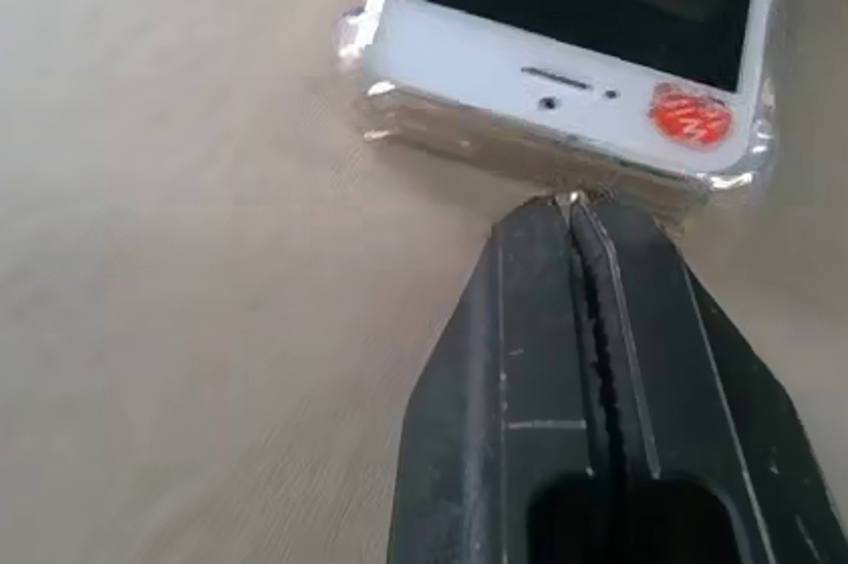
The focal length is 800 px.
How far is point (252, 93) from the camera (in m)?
0.120
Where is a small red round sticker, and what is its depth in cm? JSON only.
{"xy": [689, 117], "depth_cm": 11.1}
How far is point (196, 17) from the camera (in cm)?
12.7
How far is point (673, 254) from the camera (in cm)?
7.9
